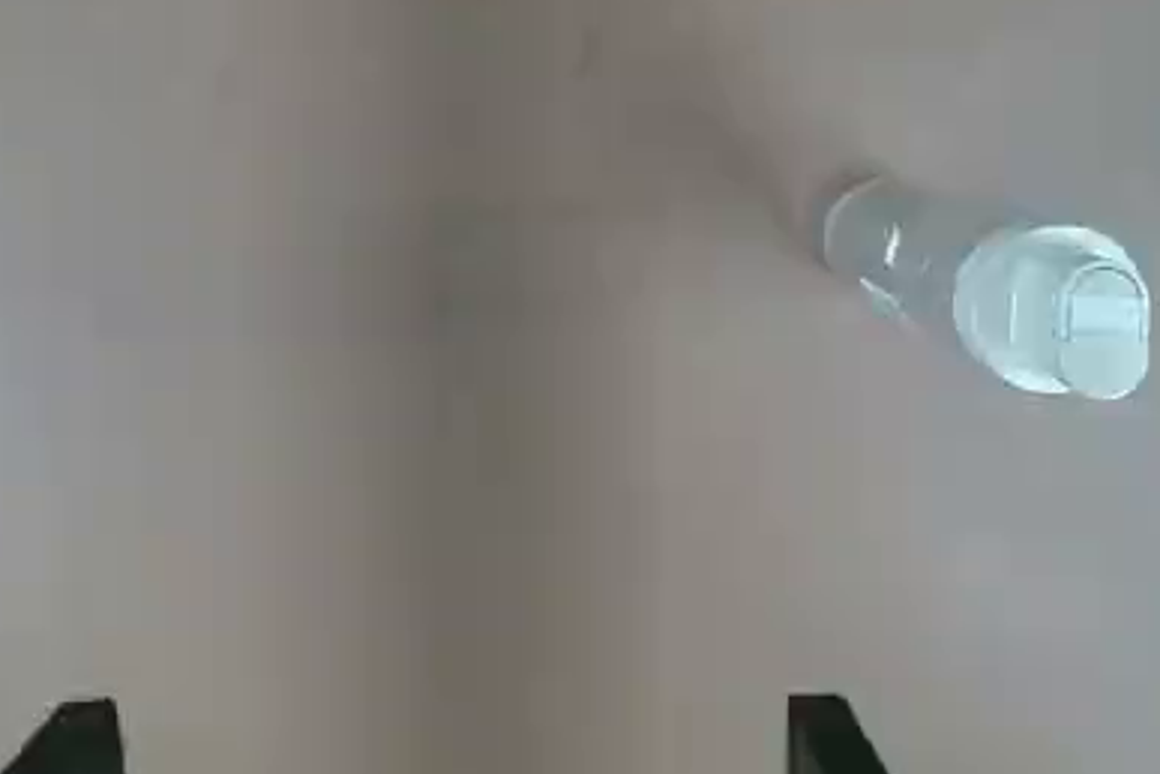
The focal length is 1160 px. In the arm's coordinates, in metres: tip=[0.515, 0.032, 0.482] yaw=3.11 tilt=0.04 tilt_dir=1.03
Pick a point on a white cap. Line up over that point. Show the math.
White cap: pixel (1053, 301)
Going straight down, the gripper lands at: (533, 267)
Error right in the image ≈ 0.178 m
Error up in the image ≈ 0.018 m (measured parallel to the ground, though from here the point appears below the landing spot)
Image right, in the arm's axes = (cos(yaw), sin(yaw)) = (cos(3.11), sin(3.11)) = (-1.000, 0.032)
Image up, in the arm's axes = (-sin(yaw), cos(yaw)) = (-0.032, -1.000)
Move = error right × image right + error up × image up = 0.178 × (-1.000, 0.032) + 0.018 × (-0.032, -1.000) = (-0.179, -0.012) m
New position = tip + move = (0.515, 0.032) + (-0.179, -0.012) = (0.336, 0.020) m
Length of the move = √((-0.179)² + (-0.012)²) = 0.179 m
Lined up before moving (within 0.02 m)? 0.179 ≥ 0.02, so no
